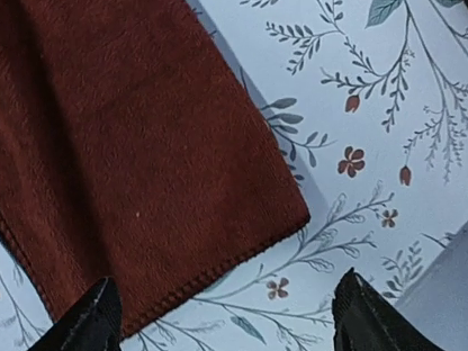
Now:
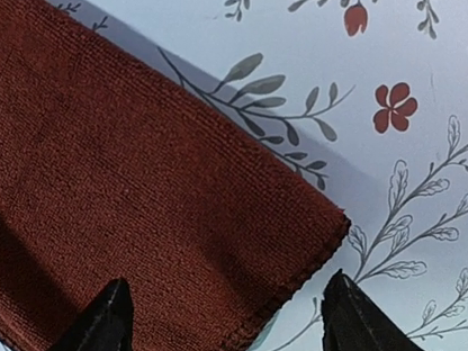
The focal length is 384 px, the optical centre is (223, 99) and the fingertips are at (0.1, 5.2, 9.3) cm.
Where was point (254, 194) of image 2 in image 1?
[271, 178]
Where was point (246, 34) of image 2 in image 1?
[293, 84]
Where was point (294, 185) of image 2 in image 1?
[292, 182]
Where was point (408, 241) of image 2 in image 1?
[330, 246]
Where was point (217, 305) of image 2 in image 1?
[206, 246]
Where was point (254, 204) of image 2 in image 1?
[269, 184]
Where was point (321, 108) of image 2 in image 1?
[314, 145]
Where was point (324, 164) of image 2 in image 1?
[302, 178]
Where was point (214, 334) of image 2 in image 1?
[193, 268]
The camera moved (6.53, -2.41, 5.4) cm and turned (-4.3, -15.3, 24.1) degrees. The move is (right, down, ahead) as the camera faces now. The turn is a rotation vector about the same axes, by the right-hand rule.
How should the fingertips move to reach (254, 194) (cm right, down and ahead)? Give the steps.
Match in image 1: (271, 178)
Lens distortion: small
Without the rotation = (271, 178) rotated by (4.3, 15.3, -24.1) degrees = (402, 104)
Disparity in x = 402 - 254 = 148 px
Pixels from centre = 402 - 223 = 179 px
Depth = (focal length * move right - pixels from centre * move ahead) / disparity = (384 * 6.53 - 179 * 5.4) / 148 = (2507.52 - 966.6) / 148 = 1540.92 / 148 = 10.4 cm
Right of the camera = (x - centre x) * depth / focal length = (254 - 223) * 10.4 / 384 = 0.8 cm
Down from the camera = (y - centre y) * depth / focal length = (194 - 99) * 10.4 / 384 = 2.6 cm
Offset = (right, down, depth) - fingertips = (0.8, 2.6, 10.4) - (0.1, 5.2, 9.3) = (0.7, -2.6, 1.1) cm
Between the fingers? no
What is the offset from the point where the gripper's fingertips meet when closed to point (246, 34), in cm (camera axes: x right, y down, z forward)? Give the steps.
Match in image 1: (293, 84)
Lens distortion: small
Without the rotation = (293, 84) rotated by (4.3, 15.3, -24.1) degrees = (385, 0)
Disparity in x = 385 - 246 = 139 px
Pixels from centre = 385 - 223 = 162 px
Depth = (focal length * move right - pixels from centre * move ahead) / disparity = (384 * 6.53 - 162 * 5.4) / 139 = (2507.52 - 874.8) / 139 = 1632.72 / 139 = 11.7 cm
Right of the camera = (x - centre x) * depth / focal length = (246 - 223) * 11.7 / 384 = 0.7 cm
Down from the camera = (y - centre y) * depth / focal length = (34 - 99) * 11.7 / 384 = -2.0 cm
Offset = (right, down, depth) - fingertips = (0.7, -2.0, 11.7) - (0.1, 5.2, 9.3) = (0.6, -7.2, 2.4) cm
Between the fingers? no
